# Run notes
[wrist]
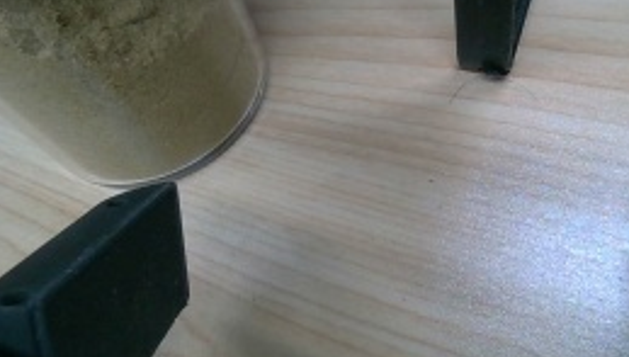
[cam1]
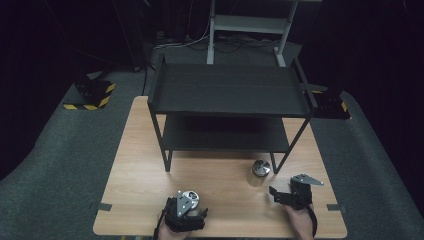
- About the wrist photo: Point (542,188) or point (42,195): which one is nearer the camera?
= point (542,188)
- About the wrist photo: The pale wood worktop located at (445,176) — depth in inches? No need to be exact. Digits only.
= 4
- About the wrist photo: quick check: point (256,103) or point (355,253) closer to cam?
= point (355,253)
